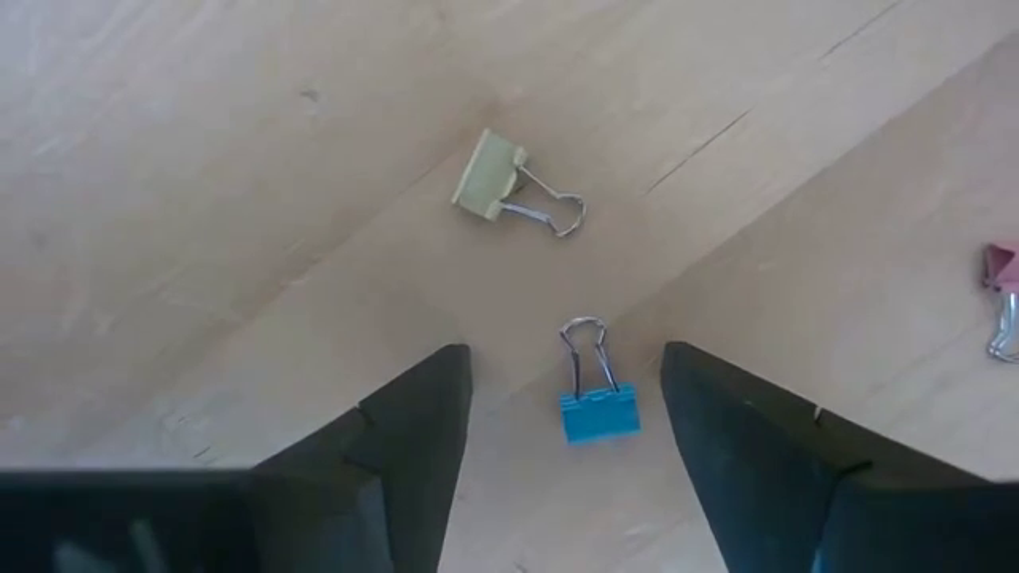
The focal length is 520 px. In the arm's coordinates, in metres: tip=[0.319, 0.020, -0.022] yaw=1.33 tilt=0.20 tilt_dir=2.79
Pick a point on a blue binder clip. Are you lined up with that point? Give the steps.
Blue binder clip: at (601, 405)
Spot straight below the gripper: (561, 376)
Offset right in the picture ≈ 0.006 m
Offset up in the picture ≈ -0.002 m
Picture right, in the arm's axes = (cos(yaw), sin(yaw)) = (cos(1.33), sin(1.33)) = (0.238, 0.971)
Picture up, in the arm's axes = (-sin(yaw), cos(yaw)) = (-0.971, 0.238)
Move = offset right × picture right + offset up × picture up = 0.006 × (0.238, 0.971) + (-0.002) × (-0.971, 0.238) = (0.003, 0.005) m
New position = tip + move = (0.319, 0.020) + (0.003, 0.005) = (0.322, 0.025) m
Distance to move = √(0.003² + 0.005²) = 0.006 m
Lined up (within 0.02 m)? 0.006 < 0.02, so yes
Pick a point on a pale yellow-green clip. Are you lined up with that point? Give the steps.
Pale yellow-green clip: at (489, 175)
Spot straight below the gripper: (561, 376)
Offset right in the picture ≈ -0.015 m
Offset up in the picture ≈ 0.041 m
Picture right, in the arm's axes = (cos(yaw), sin(yaw)) = (cos(1.33), sin(1.33)) = (0.238, 0.971)
Picture up, in the arm's axes = (-sin(yaw), cos(yaw)) = (-0.971, 0.238)
Move = offset right × picture right + offset up × picture up = -0.015 × (0.238, 0.971) + 0.041 × (-0.971, 0.238) = (-0.043, -0.005) m
New position = tip + move = (0.319, 0.020) + (-0.043, -0.005) = (0.276, 0.015) m
Distance to move = √((-0.043)² + (-0.005)²) = 0.043 m
Lined up (within 0.02 m)? 0.043 ≥ 0.02, so no
